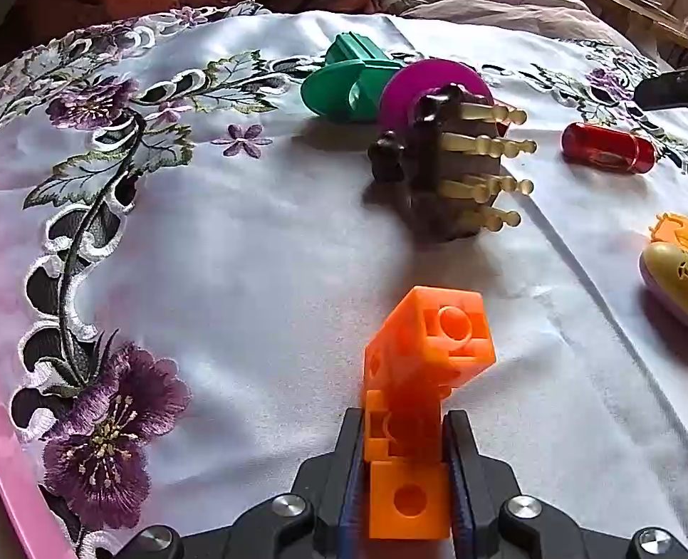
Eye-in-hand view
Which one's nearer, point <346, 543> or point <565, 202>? Point <346, 543>
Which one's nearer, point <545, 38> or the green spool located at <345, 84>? The green spool located at <345, 84>
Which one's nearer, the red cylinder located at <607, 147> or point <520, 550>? Point <520, 550>
